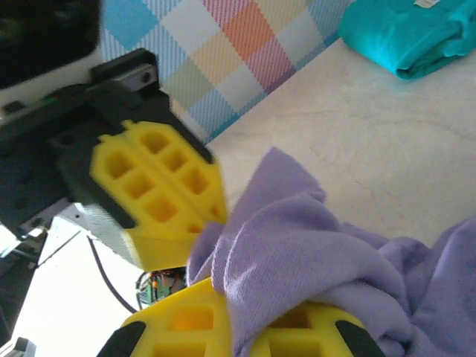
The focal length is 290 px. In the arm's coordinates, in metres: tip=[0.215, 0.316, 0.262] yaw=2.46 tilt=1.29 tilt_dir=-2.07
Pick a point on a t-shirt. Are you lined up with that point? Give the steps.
T-shirt: at (297, 245)
Going straight down, the gripper lands: below the image
Gap right in the image ≈ 0.028 m
Gap up in the image ≈ -0.003 m
Image right, in the arm's axes = (cos(yaw), sin(yaw)) = (cos(2.46), sin(2.46)) = (-0.777, 0.630)
Image up, in the arm's axes = (-sin(yaw), cos(yaw)) = (-0.630, -0.777)
Move = gap right × image right + gap up × image up = 0.028 × (-0.777, 0.630) + (-0.003) × (-0.630, -0.777) = (-0.020, 0.020) m
Goal = tip + move = (0.215, 0.316) + (-0.020, 0.020) = (0.195, 0.336) m
Length of the move = √((-0.020)² + 0.020²) = 0.028 m
Lined up (within 0.02 m)? 0.028 ≥ 0.02, so no
